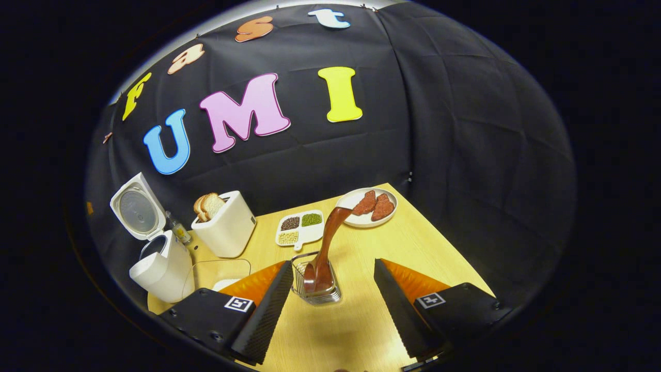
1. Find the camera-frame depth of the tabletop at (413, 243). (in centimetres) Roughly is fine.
36 cm
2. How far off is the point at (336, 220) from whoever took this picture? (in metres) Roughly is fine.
0.28 m
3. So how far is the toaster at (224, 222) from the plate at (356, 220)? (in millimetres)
393 mm
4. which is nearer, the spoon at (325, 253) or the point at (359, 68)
the spoon at (325, 253)
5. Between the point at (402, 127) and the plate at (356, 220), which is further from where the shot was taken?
the point at (402, 127)
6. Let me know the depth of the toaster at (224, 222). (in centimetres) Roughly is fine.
40 cm
